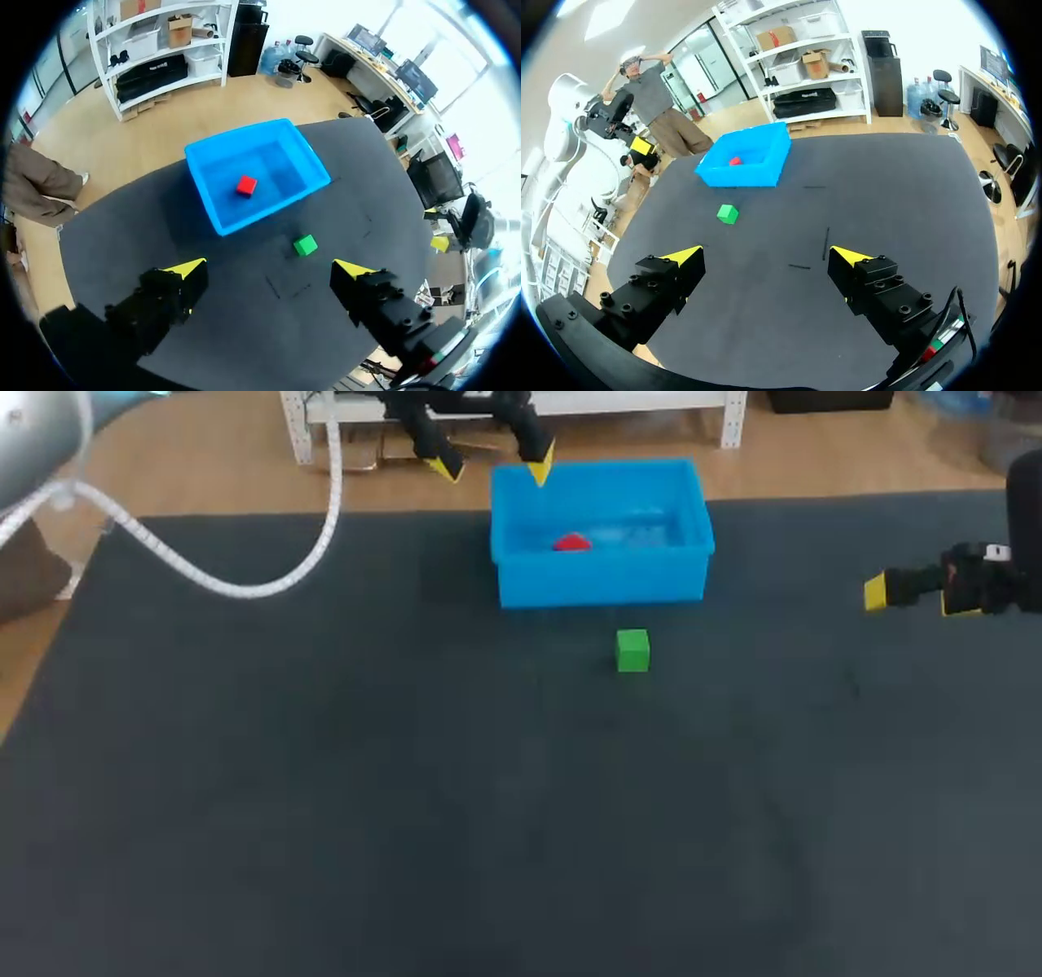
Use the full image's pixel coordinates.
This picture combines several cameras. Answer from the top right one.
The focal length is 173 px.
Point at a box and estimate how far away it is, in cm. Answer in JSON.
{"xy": [759, 174], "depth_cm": 36.7}
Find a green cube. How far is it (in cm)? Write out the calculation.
Location: (726, 214)
Edge pixels: (718, 209), (737, 219)
Span in pixels = sqrt((737 - 718)**2 + (219 - 209)**2) = 21 px
Physical span ~ 4.6 cm
Distance = focal length * physical span / span in pixels = 173 * 4.6 / 21 = 37.9 cm
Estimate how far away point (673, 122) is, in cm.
124.0
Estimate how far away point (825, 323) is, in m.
0.18
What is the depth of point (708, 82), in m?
3.25
